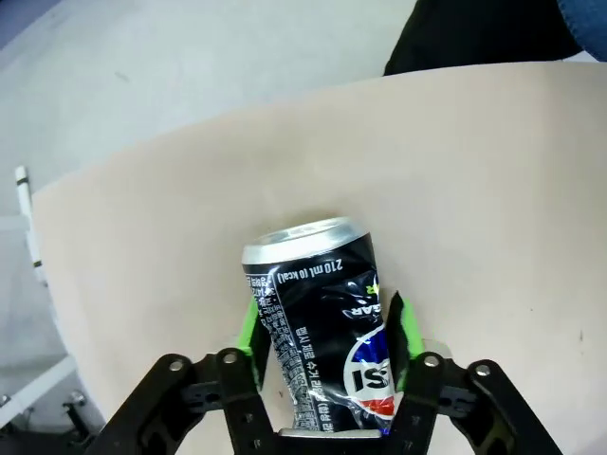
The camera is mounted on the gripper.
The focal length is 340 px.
Q1. Calculate the distance from the black can located at x=318, y=323 to the spot at pixel x=192, y=53.
A1. ~0.991 m

Q2. Check which of the spot at pixel x=192, y=53 and the black can located at x=318, y=323 is farther from the camera.
A2. The spot at pixel x=192, y=53 is further.

Q3. What is the Euclidean distance between the spot at pixel x=590, y=98 and the spot at pixel x=233, y=136?
A3. About 0.205 m, straight-line.

Q4. Depth reading at the spot at pixel x=530, y=389?
A4. About 0.161 m.

Q5. Work out how far the spot at pixel x=81, y=391 is from the camera's viewpoint.
A5. 1.022 m from the camera.

Q6. Can you measure the spot at pixel x=423, y=272 to the spot at pixel x=81, y=391?
A6. Close to 1.389 m.

